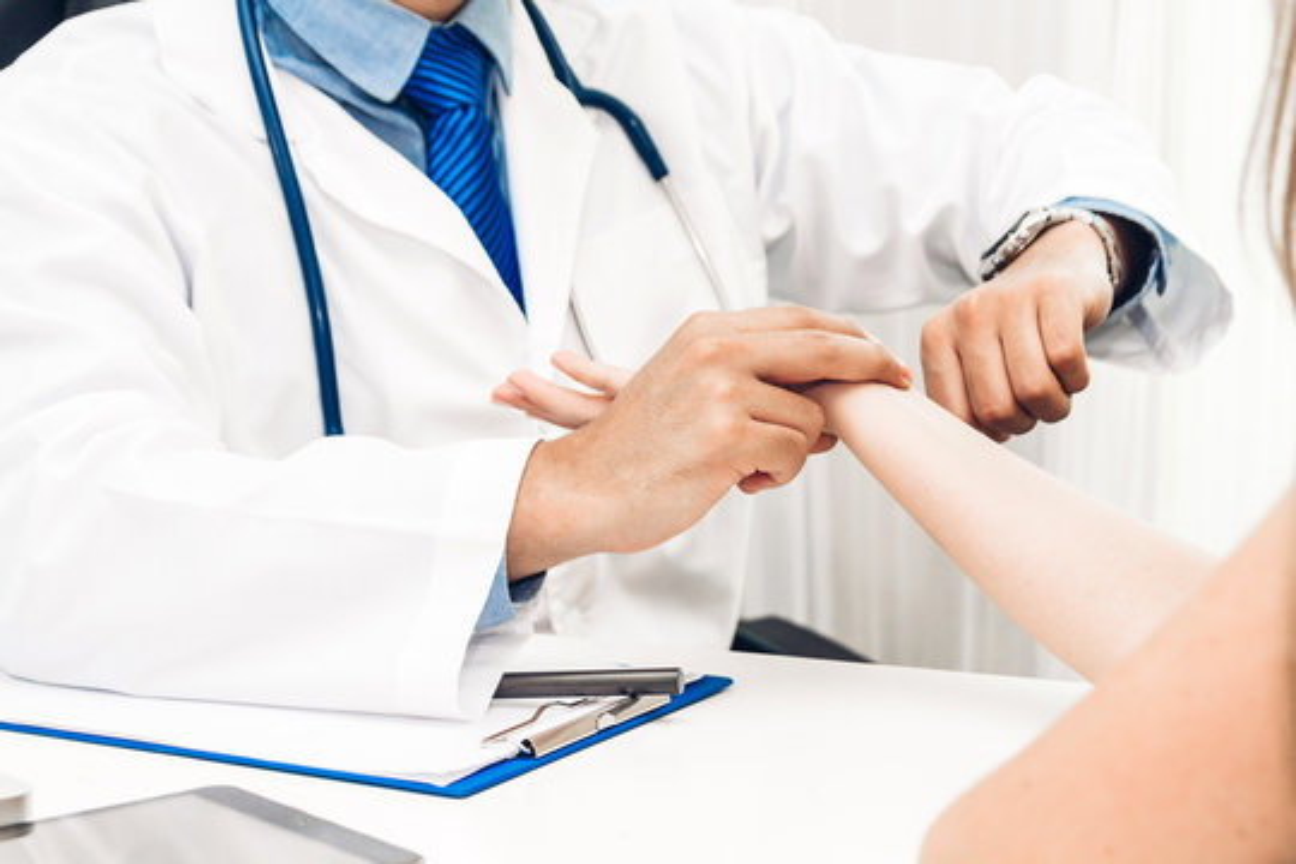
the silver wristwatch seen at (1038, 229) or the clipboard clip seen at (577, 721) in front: the clipboard clip
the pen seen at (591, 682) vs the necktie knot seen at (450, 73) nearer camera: the pen
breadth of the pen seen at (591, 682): 1 centimeter
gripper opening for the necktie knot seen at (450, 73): 5 centimeters
